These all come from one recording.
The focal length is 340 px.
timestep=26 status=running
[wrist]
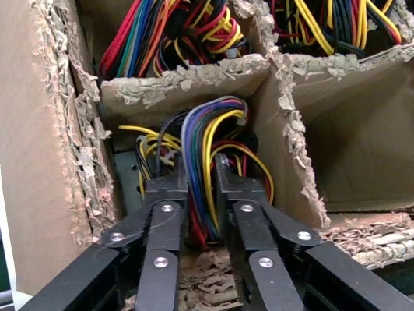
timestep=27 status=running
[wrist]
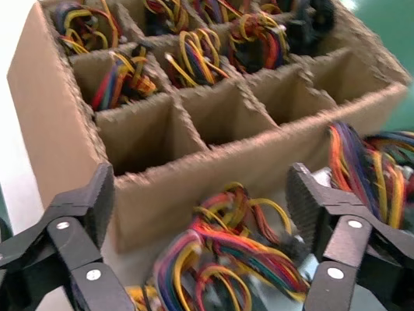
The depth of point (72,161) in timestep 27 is 332 mm.
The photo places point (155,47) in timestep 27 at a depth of 413 mm.
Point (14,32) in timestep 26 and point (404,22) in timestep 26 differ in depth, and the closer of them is point (14,32) in timestep 26.
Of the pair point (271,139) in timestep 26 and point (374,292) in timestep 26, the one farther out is point (271,139) in timestep 26.
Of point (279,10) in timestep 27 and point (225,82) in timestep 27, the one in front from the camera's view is point (225,82) in timestep 27.
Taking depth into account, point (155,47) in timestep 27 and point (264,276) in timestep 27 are 286 mm apart.
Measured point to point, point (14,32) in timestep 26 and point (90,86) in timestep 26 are 52 mm apart.
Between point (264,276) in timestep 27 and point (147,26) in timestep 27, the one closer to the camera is point (264,276) in timestep 27.
